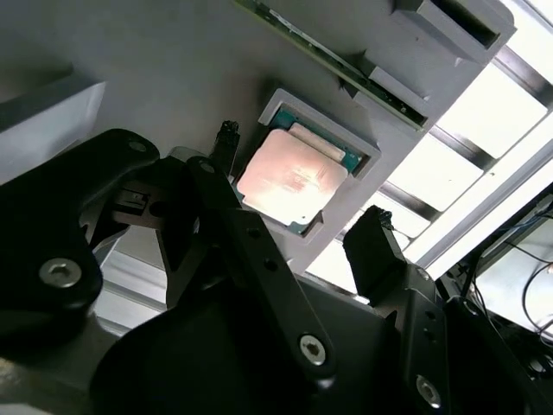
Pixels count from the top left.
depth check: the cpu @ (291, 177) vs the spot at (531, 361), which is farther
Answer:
The spot at (531, 361).
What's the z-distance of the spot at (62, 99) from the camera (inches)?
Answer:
5.2 inches.
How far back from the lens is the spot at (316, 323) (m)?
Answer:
0.069 meters.
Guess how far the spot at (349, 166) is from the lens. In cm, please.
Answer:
16.3 centimeters.
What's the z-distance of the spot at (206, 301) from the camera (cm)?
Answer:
7.2 centimeters.
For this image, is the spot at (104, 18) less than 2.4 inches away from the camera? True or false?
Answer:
False.
